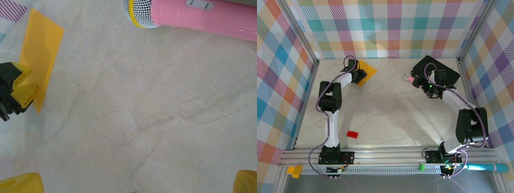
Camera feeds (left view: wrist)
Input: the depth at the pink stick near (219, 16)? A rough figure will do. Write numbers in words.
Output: Seven inches
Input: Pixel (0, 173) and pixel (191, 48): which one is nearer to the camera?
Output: Pixel (191, 48)
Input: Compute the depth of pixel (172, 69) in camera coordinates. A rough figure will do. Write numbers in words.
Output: Nine inches
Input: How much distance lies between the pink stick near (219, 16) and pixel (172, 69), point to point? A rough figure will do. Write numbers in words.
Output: Three inches
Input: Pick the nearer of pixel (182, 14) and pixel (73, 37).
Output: Pixel (182, 14)
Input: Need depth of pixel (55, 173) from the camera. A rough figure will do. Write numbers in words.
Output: Fifteen inches
